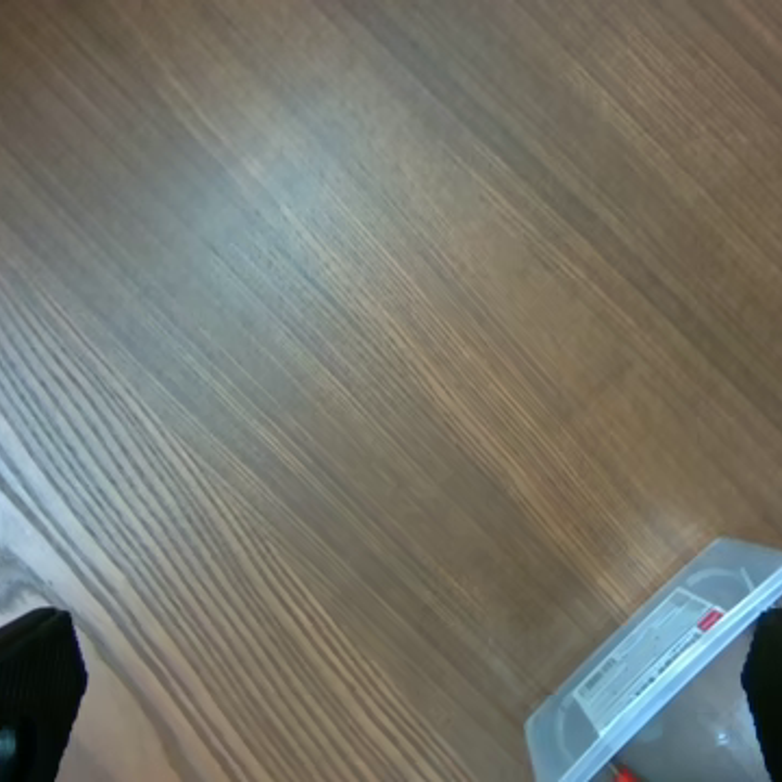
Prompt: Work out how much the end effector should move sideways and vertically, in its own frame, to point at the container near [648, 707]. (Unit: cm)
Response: 10 cm right and 18 cm down

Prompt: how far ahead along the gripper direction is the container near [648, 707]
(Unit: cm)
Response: ~14 cm

